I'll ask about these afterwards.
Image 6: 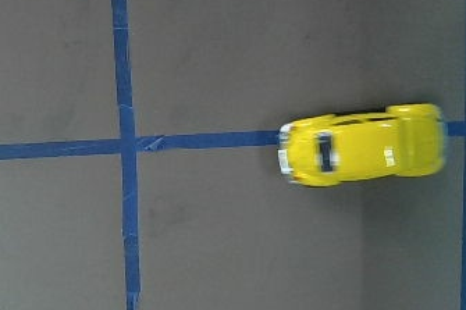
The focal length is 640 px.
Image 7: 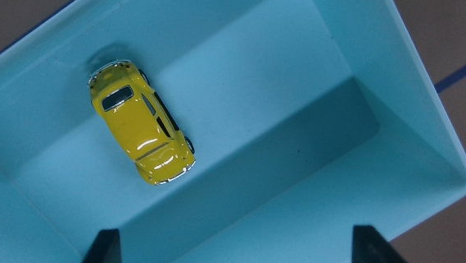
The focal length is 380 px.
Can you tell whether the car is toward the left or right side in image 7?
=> left
